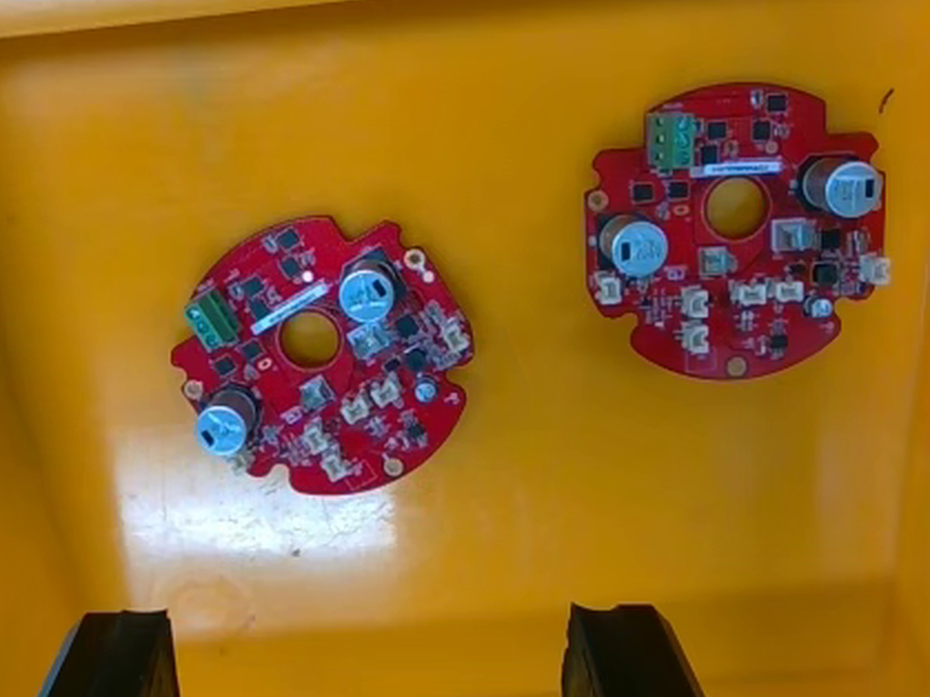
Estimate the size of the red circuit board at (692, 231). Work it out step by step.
Physical size ≈ 9.0 cm
Edge pixels: (587, 231), (882, 231)
Apparent size = 882 − 587 = 295 px
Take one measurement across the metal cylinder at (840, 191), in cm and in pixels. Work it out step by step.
Physical size ≈ 1.5 cm
Edge pixels: (838, 214), (845, 161)
Apparent size = √((845 − 838)² + (214 − 161)²) = 53 px
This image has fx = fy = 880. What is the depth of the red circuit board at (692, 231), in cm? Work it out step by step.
Distance = focal length × physical size / apparent size = 880 × 9.0 / 295 = 26.8 cm
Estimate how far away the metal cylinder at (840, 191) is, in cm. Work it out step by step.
Distance = focal length × physical size / apparent size = 880 × 1.5 / 53 = 24.9 cm
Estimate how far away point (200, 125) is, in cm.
26.2
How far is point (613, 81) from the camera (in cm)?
25.7
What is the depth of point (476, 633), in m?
0.33
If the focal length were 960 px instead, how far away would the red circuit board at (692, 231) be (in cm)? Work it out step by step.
Distance = focal length × physical size / apparent size = 960 × 9.0 / 295 = 29.3 cm
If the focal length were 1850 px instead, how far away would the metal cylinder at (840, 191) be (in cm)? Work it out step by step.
Distance = focal length × physical size / apparent size = 1850 × 1.5 / 53 = 52.4 cm
